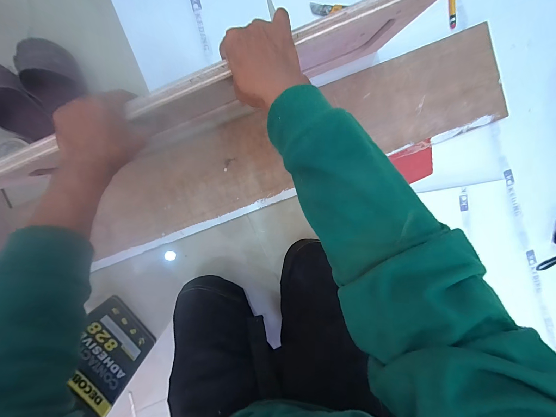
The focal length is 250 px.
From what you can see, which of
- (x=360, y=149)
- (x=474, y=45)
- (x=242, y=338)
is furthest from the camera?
(x=474, y=45)

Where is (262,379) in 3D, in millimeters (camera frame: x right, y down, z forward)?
(-26, 288, 418)

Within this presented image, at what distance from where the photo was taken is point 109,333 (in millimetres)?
537

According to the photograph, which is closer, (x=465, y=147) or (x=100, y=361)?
(x=100, y=361)

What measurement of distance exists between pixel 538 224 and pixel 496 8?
49.9 centimetres

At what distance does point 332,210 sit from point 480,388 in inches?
5.23

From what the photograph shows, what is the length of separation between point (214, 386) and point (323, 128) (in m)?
0.447

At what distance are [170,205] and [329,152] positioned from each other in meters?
0.480

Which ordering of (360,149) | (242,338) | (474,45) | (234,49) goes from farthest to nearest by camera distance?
(474,45) → (242,338) → (234,49) → (360,149)

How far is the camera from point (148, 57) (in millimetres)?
535

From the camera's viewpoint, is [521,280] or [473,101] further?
[521,280]

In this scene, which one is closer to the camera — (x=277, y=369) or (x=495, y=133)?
(x=277, y=369)

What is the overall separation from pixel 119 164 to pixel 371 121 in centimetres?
49.3

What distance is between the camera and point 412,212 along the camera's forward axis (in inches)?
7.13

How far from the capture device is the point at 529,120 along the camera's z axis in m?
0.550

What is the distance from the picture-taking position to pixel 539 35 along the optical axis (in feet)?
1.703

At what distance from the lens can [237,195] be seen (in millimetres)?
582

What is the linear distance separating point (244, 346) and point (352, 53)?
1.975ft

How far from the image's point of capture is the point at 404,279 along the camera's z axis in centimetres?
15.7

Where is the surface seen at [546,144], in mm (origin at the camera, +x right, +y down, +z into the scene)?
(608, -146, 562)

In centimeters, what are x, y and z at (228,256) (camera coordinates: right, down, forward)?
(-12.7, 12.4, 63.5)

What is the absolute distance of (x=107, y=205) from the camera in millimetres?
565

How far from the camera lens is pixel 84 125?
0.292 metres
